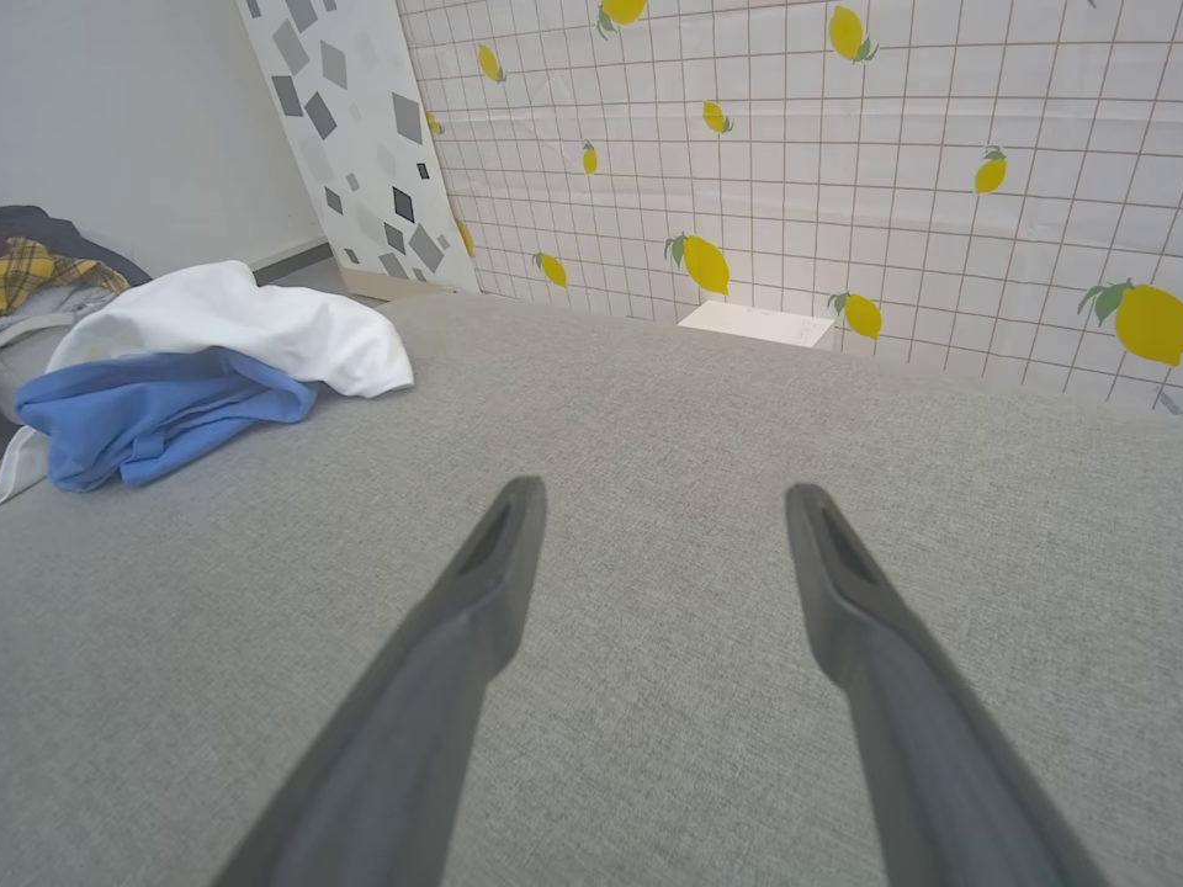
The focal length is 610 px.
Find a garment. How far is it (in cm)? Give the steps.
Pixel: (131, 414)
Edge pixels: (159, 354), (176, 469)
Size in the image = sqrt((176 - 159)**2 + (469 - 354)**2) = 116 px
Physical size ~ 6.7 cm
Depth = focal length * physical size / size in the image = 610 * 6.7 / 116 = 35.2 cm
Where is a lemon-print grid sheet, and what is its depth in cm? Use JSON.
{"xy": [1013, 168], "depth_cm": 65.2}
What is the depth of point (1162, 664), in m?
0.182
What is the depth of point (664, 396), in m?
0.345
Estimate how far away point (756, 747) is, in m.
0.177
